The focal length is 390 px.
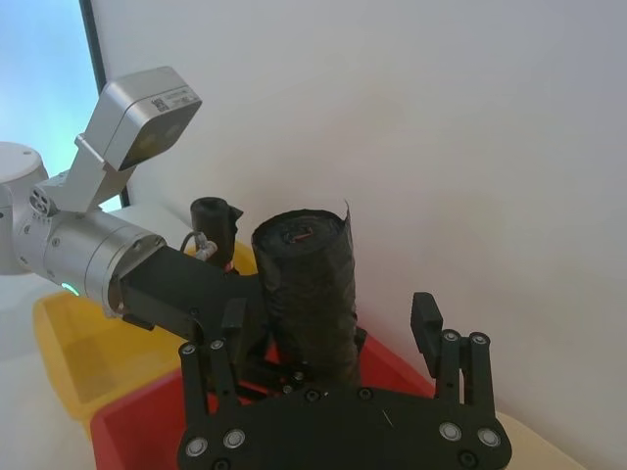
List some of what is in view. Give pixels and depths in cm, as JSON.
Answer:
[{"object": "roll", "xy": [309, 284], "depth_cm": 16.9}]

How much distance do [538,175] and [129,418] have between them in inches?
14.34

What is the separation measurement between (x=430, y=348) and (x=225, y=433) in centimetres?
7.7

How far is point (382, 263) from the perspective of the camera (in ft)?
1.296

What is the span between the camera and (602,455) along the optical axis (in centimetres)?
27.6

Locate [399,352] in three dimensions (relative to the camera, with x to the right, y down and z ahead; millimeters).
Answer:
(90, 126, 412)

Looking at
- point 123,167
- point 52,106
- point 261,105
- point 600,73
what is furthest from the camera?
point 52,106

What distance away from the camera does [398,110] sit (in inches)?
12.95

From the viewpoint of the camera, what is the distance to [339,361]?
0.202 metres

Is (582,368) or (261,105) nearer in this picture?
(582,368)

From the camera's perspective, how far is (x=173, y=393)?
0.337 metres

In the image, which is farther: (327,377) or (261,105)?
(261,105)

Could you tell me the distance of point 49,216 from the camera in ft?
0.758

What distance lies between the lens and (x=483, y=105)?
0.277 m

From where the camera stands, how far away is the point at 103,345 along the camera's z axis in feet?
1.443

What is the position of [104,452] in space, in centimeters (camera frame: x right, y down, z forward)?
(-15.2, 15.8, 27.5)

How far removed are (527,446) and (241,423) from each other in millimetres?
279

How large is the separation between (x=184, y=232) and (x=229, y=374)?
589 mm
